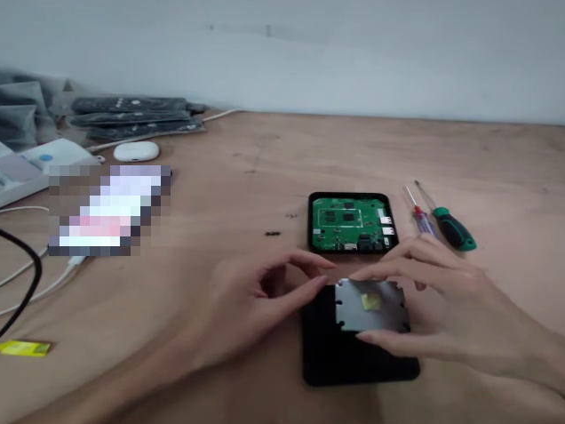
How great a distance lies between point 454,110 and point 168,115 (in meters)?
0.528

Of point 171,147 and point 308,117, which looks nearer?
point 171,147

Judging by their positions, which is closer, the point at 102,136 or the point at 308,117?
the point at 102,136

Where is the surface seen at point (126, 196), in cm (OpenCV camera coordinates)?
(-20.1, -3.0, 40.3)

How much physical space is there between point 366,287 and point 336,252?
0.087 metres

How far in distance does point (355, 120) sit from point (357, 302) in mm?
439

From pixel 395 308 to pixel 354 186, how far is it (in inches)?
8.84

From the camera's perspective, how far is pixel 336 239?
0.346m

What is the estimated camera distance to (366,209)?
36.9 cm

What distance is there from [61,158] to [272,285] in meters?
0.383

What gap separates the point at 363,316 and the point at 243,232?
0.191 metres

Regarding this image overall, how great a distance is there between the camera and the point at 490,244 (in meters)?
0.339

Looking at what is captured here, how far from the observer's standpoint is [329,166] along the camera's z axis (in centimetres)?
42.8

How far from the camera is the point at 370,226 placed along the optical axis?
35.1 cm

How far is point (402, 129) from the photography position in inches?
19.18

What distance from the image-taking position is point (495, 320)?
18.9 cm

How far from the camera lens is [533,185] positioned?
0.395 m

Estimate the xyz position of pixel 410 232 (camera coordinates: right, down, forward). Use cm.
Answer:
(17.1, 3.6, 35.4)

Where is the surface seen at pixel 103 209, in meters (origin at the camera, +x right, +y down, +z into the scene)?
(-0.222, -0.008, 0.396)

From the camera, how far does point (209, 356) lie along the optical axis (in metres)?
0.236
